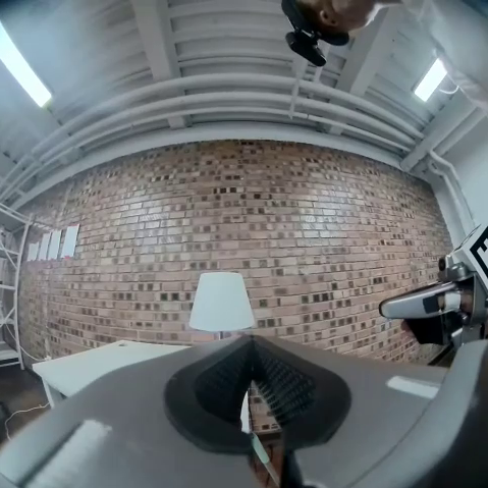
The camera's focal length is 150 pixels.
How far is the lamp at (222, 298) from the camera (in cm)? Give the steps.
True span ≈ 17.2 cm
Edges: (222, 272), (222, 331)
Span in the image = 331 - 272 = 59 px
Depth = focal length * true span / span in the image = 150 * 17.2 / 59 = 43.7 cm
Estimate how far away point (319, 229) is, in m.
1.031
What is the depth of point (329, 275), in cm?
96.0
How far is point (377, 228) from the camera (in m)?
1.083
